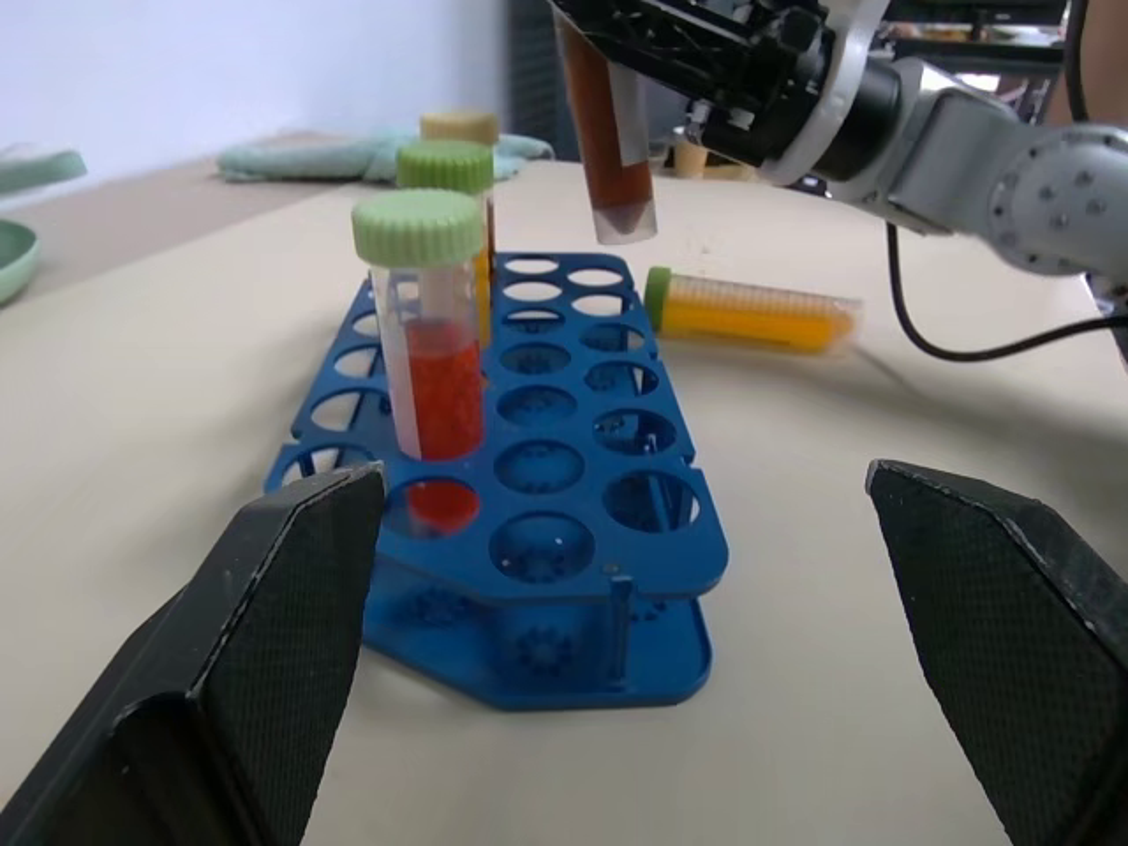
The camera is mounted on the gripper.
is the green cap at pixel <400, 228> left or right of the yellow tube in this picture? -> Left.
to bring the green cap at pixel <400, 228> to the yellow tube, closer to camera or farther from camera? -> Farther.
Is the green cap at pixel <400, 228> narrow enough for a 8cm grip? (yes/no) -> Yes.
